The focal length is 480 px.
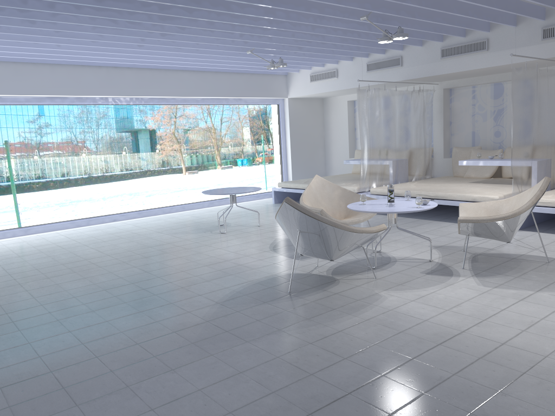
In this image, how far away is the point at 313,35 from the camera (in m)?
6.33

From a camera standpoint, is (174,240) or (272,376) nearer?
(272,376)

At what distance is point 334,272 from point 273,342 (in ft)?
4.98

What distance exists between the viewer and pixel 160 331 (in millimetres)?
3158

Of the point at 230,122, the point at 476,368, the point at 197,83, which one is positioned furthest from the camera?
the point at 230,122

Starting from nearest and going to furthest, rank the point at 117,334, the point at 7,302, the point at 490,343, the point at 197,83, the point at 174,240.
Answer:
the point at 490,343
the point at 117,334
the point at 7,302
the point at 174,240
the point at 197,83

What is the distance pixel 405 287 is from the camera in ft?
12.4

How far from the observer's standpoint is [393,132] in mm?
7526

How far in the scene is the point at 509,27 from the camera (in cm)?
623

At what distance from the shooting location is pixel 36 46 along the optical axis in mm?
5855

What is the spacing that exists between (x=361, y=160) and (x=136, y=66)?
3879 mm

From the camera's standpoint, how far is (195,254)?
5267 millimetres

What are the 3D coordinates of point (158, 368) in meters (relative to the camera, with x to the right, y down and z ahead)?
(-0.65, 0.88, 2.64)

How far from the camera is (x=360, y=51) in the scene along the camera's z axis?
743 cm

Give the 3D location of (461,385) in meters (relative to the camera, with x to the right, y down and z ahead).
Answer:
(0.88, 0.85, 2.29)

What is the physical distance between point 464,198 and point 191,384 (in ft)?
15.0

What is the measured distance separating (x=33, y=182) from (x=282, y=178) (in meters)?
4.69

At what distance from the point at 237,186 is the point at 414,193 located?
5571mm

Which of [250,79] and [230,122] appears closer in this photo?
[250,79]

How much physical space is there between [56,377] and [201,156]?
832 centimetres

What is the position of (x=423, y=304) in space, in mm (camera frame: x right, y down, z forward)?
(1025, 677, 3384)

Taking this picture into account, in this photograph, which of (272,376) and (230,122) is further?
(230,122)

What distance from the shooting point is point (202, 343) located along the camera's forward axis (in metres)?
2.93
